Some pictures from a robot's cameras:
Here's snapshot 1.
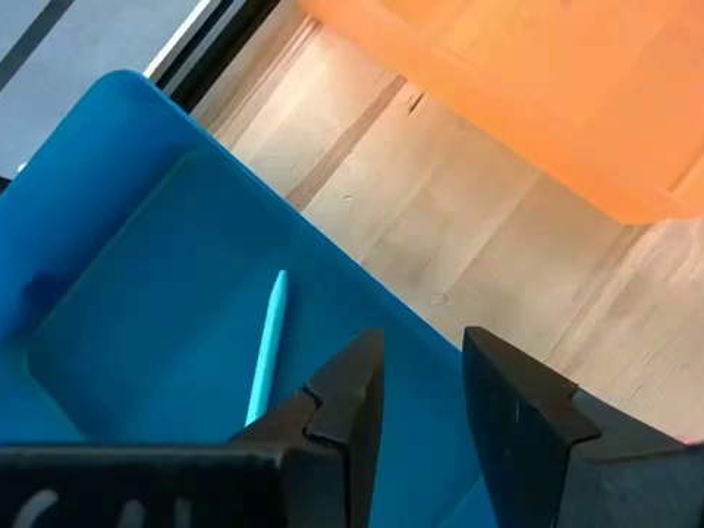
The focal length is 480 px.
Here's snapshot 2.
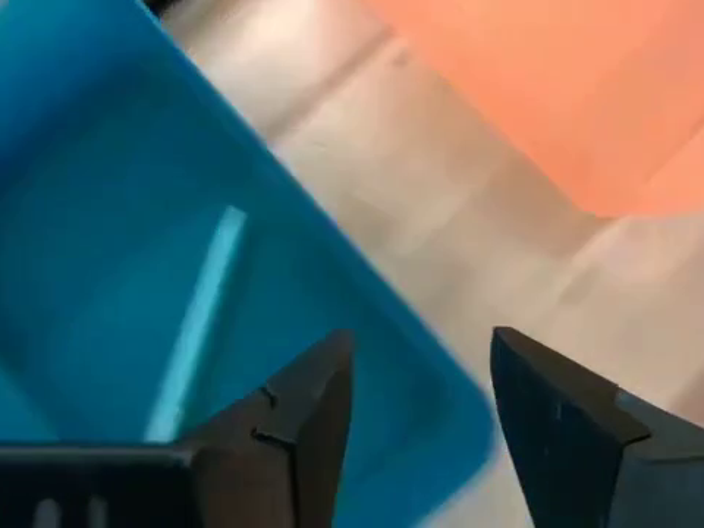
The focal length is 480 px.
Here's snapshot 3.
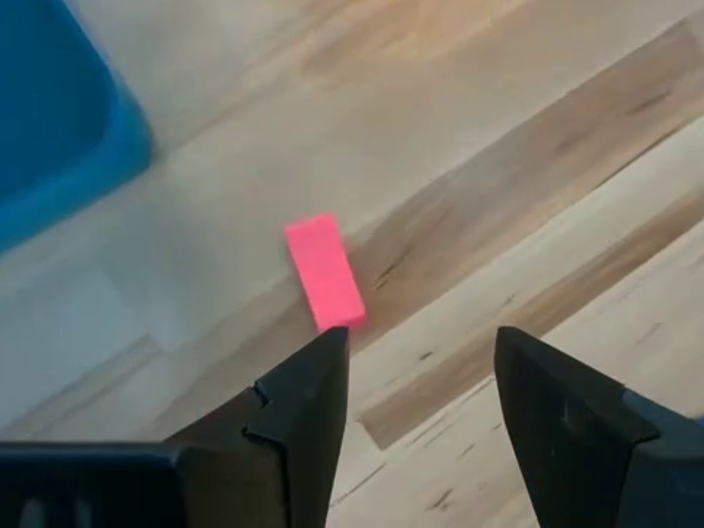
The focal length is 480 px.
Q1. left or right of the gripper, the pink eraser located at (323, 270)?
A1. Left.

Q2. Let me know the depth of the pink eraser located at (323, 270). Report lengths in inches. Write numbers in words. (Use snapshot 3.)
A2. Eight inches.

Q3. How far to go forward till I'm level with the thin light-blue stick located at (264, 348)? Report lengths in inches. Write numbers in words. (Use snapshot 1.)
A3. Five inches.

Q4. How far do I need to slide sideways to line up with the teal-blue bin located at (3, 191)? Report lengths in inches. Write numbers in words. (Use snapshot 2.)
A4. Left by eight inches.

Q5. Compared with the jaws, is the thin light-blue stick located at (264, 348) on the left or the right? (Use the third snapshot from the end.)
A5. Left.

